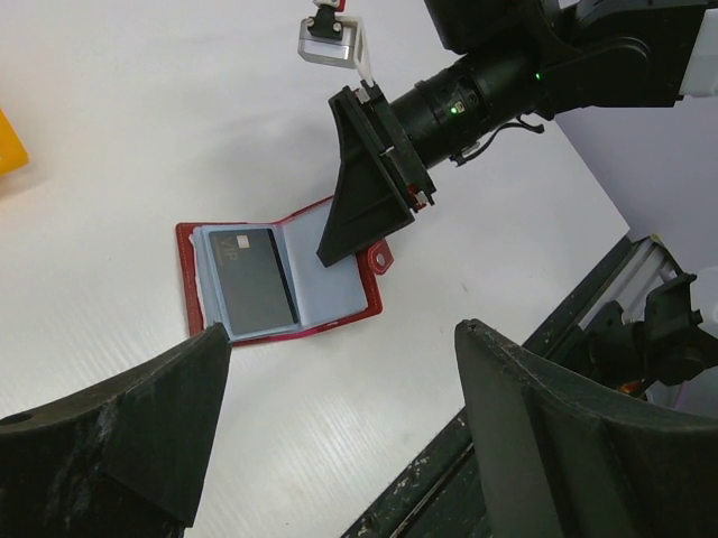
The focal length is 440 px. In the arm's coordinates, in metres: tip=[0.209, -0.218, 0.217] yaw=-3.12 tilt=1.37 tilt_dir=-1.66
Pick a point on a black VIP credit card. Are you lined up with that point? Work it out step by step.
Black VIP credit card: at (260, 305)
Where the gripper would land, going straight down: (218, 414)
Gap right in the image ≈ 0.017 m
Gap up in the image ≈ 0.081 m
Image right, in the arm's axes = (cos(yaw), sin(yaw)) = (cos(-3.12), sin(-3.12)) = (-1.000, -0.022)
Image up, in the arm's axes = (-sin(yaw), cos(yaw)) = (0.022, -1.000)
Move = gap right × image right + gap up × image up = 0.017 × (-1.000, -0.022) + 0.081 × (0.022, -1.000) = (-0.015, -0.081) m
New position = tip + move = (0.209, -0.218) + (-0.015, -0.081) = (0.194, -0.299) m
Distance to move = √((-0.015)² + (-0.081)²) = 0.082 m
Lined up (within 0.02 m)? 0.082 ≥ 0.02, so no
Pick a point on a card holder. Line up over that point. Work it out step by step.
Card holder: at (236, 286)
Where the gripper would land, going straight down: (218, 414)
Gap right in the image ≈ -0.004 m
Gap up in the image ≈ 0.092 m
Image right, in the arm's axes = (cos(yaw), sin(yaw)) = (cos(-3.12), sin(-3.12)) = (-1.000, -0.022)
Image up, in the arm's axes = (-sin(yaw), cos(yaw)) = (0.022, -1.000)
Move = gap right × image right + gap up × image up = -0.004 × (-1.000, -0.022) + 0.092 × (0.022, -1.000) = (0.006, -0.092) m
New position = tip + move = (0.209, -0.218) + (0.006, -0.092) = (0.215, -0.310) m
Distance to move = √(0.006² + (-0.092)²) = 0.092 m
Lined up to begin with (within 0.02 m)? 0.092 ≥ 0.02, so no
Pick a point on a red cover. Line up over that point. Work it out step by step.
Red cover: at (375, 260)
Where the gripper would land, going straight down: (218, 414)
Gap right in the image ≈ 0.095 m
Gap up in the image ≈ 0.120 m
Image right, in the arm's axes = (cos(yaw), sin(yaw)) = (cos(-3.12), sin(-3.12)) = (-1.000, -0.022)
Image up, in the arm's axes = (-sin(yaw), cos(yaw)) = (0.022, -1.000)
Move = gap right × image right + gap up × image up = 0.095 × (-1.000, -0.022) + 0.120 × (0.022, -1.000) = (-0.092, -0.122) m
New position = tip + move = (0.209, -0.218) + (-0.092, -0.122) = (0.117, -0.340) m
Distance to move = √((-0.092)² + (-0.122)²) = 0.153 m
Lined up to begin with (within 0.02 m)? 0.153 ≥ 0.02, so no
